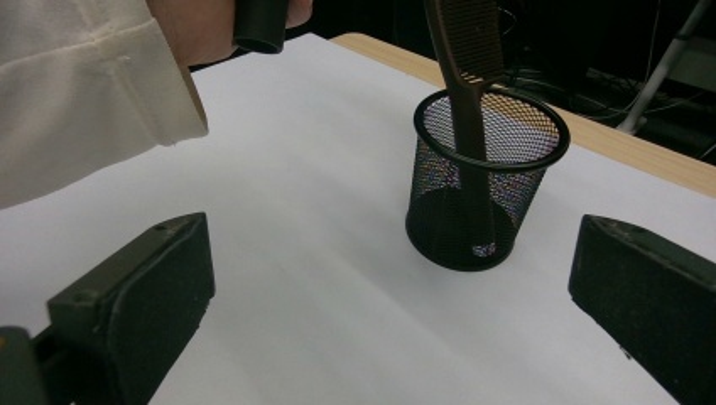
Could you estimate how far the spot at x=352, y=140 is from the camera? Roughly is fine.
The depth is 37 cm.
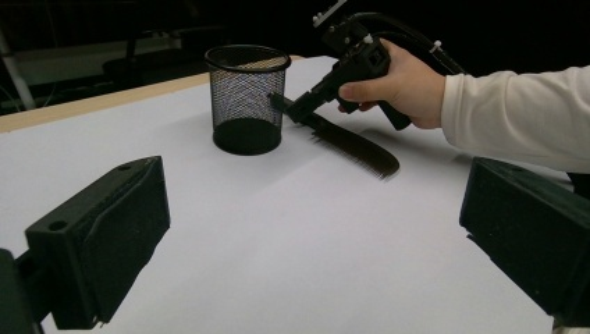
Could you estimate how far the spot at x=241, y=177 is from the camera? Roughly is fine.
The depth is 31 cm.
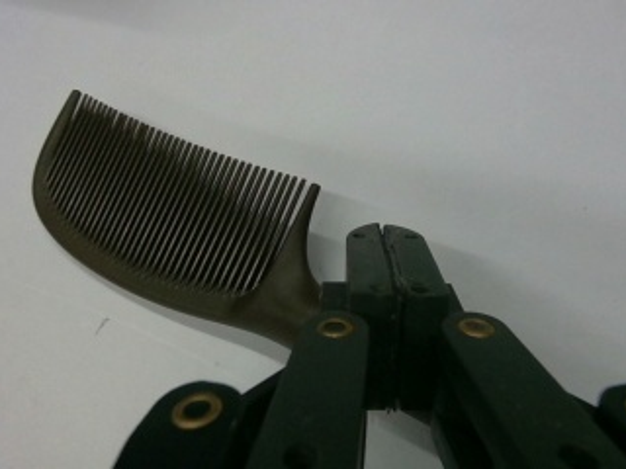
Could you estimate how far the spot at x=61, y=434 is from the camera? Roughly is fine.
The depth is 13 cm.
